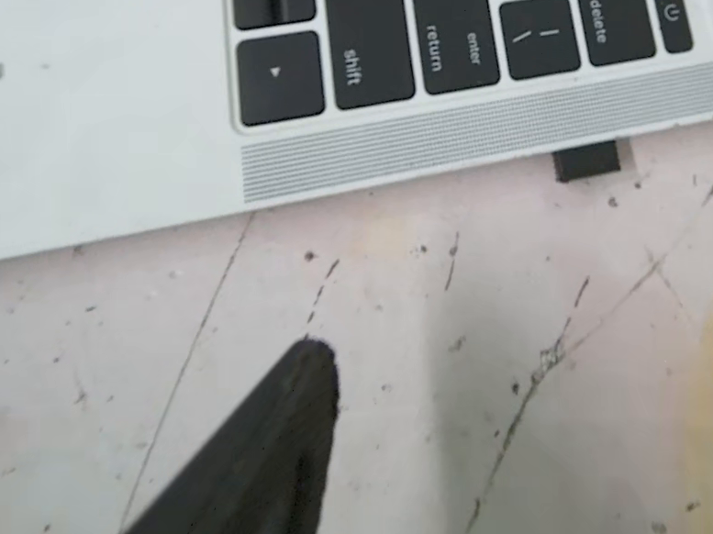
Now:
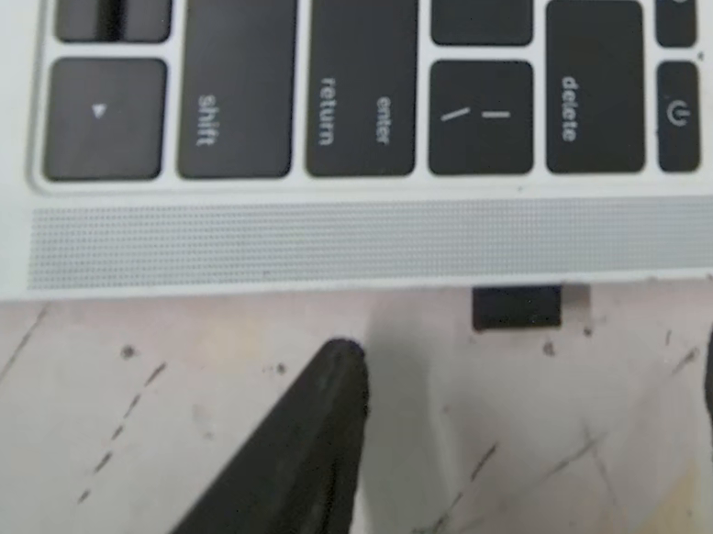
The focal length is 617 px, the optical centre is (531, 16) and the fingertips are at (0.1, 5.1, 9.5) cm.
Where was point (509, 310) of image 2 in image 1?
[582, 165]
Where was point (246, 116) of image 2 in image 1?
[378, 60]
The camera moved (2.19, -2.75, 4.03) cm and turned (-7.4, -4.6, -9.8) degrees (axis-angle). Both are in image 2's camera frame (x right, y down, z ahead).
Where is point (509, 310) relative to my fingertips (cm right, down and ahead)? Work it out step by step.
Same point in image 1: (582, 165)
Lens distortion: small
With the camera's turn undone = (582, 165) rotated by (7.4, 4.6, 9.8) degrees = (611, 95)
Parallax in y = 95 - 310 = -215 px
Pixels from centre = 95 - 16 = 79 px
Depth = (focal length · move down - pixels from centre · move ahead) / parallax = (617 · (-2.75) - 79 · 4.03) / (-215) = (-1696.75 - 318.37) / (-215) = -2015.12 / (-215) = 9.4 cm
Right of the camera ≈ -0.3 cm
Down from the camera ≈ 4.2 cm
From the fingertips = (right, down, depth) - fingertips = (-0.3, 4.2, 9.4) - (0.1, 5.1, 9.5) = (-0.4, -0.9, -0.1) cm
Between the fingers? yes
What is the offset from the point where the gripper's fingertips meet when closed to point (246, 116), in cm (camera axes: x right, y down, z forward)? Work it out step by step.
Same point in image 1: (378, 60)
Lens distortion: small
With the camera's turn undone = (378, 60) rotated by (7.4, 4.6, 9.8) degrees = (431, -42)
Parallax in x = 431 - 246 = 185 px
Pixels from centre = 431 - 531 = -100 px
Depth = (focal length · move right - pixels from centre · move ahead) / parallax = (617 · 2.19 - (-100) · 4.03) / 185 = (1351.23 - (-403)) / 185 = 1754.23 / 185 = 9.5 cm
Right of the camera = (x - centre x) · depth / focal length = (246 - 531) · 9.5 / 617 = -4.4 cm
Down from the camera = (y - centre y) · depth / focal length = (116 - 16) · 9.5 / 617 = 1.5 cm
From the fingertips = (right, down, depth) - fingertips = (-4.4, 1.5, 9.5) - (0.1, 5.1, 9.5) = (-4.5, -3.6, 0.0) cm
Between the fingers? no
